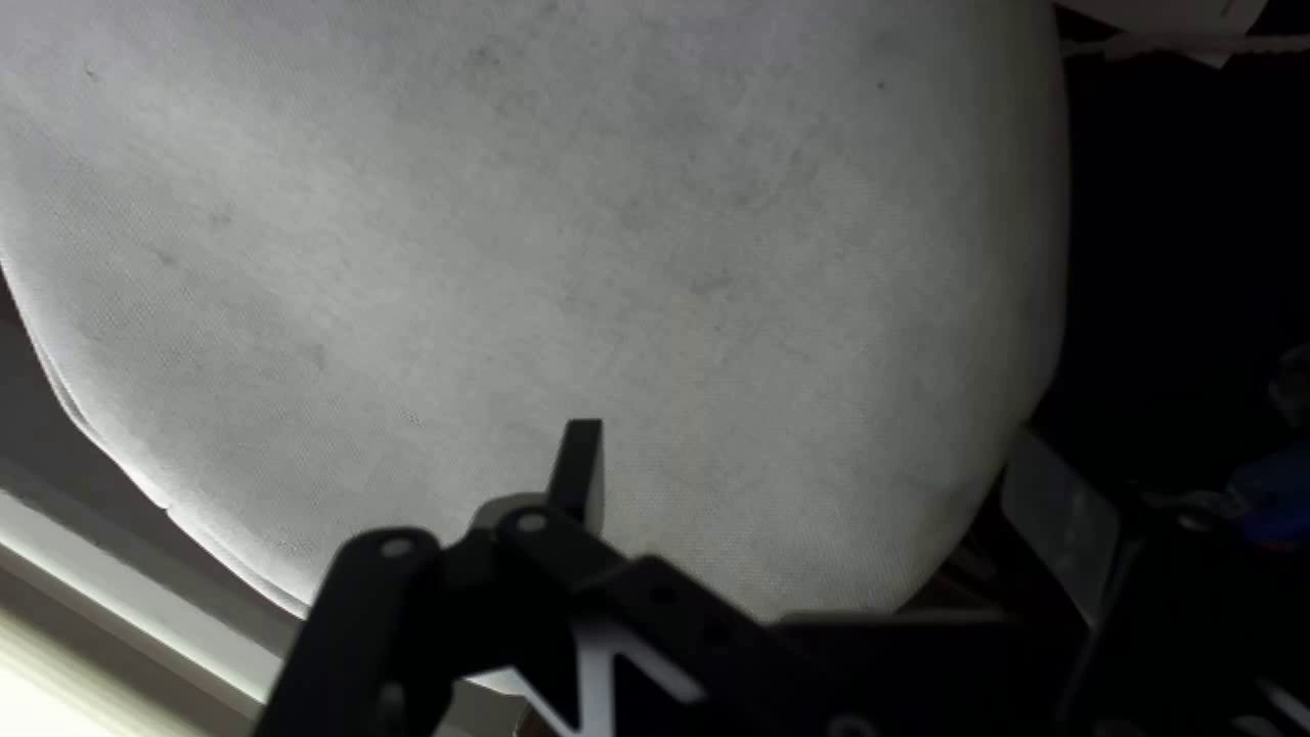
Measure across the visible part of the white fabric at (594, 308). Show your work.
Actual size ≈ 30.7 cm
Opposite edges: (20, 308), (1060, 308)
Apparent size = 1060 - 20 = 1040 px
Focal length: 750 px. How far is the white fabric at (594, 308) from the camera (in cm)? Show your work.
Distance from the camera = focal length · actual size / apparent size = 750 · 30.7 / 1040 = 22.1 cm
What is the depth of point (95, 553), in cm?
54.9
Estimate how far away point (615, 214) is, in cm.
19.5
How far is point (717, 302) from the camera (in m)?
0.198
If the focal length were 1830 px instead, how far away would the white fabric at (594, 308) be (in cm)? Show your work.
Distance from the camera = focal length · actual size / apparent size = 1830 · 30.7 / 1040 = 54.0 cm
